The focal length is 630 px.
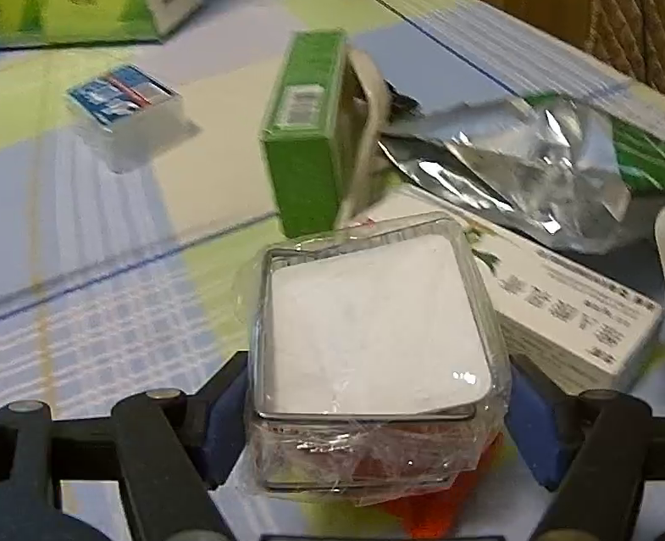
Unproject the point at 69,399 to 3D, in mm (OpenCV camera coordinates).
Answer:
(-107, 54, 237)

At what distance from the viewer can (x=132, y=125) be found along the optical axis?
1.139ft

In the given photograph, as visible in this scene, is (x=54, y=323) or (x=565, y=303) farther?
(x=54, y=323)

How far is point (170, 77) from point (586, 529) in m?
0.443

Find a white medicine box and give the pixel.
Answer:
(574, 326)

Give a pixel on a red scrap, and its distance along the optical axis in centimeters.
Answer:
(430,509), 17.7 centimeters

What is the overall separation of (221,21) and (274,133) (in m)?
0.311

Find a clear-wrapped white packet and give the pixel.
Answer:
(375, 331)

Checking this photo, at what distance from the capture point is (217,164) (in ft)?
1.147

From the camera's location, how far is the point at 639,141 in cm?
22.1

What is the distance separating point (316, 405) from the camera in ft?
0.448

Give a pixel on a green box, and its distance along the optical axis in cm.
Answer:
(303, 131), 26.0 cm

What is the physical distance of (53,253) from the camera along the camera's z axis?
30.7cm

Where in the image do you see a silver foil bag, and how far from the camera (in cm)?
(532, 174), 24.7 cm

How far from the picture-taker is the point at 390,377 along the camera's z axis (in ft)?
0.459

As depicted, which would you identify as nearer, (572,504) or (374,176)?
(572,504)

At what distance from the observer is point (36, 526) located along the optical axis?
6.3cm

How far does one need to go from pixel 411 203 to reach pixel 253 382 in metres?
0.148

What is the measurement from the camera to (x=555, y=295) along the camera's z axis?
21.2cm

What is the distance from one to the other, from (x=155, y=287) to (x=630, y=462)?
23.8 cm

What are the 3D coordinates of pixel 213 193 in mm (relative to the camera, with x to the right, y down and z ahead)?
(-64, -40, 330)

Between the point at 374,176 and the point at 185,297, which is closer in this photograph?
the point at 185,297
